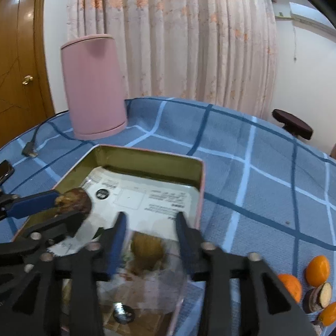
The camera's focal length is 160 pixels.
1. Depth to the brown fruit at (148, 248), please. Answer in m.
0.115 m.
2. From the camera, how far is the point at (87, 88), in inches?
9.9 in.
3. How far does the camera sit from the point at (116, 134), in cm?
32.9 cm.
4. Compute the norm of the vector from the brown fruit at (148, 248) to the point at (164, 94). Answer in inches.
45.1 in.
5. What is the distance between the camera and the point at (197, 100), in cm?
129.7 cm.
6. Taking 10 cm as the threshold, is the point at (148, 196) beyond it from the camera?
Yes.
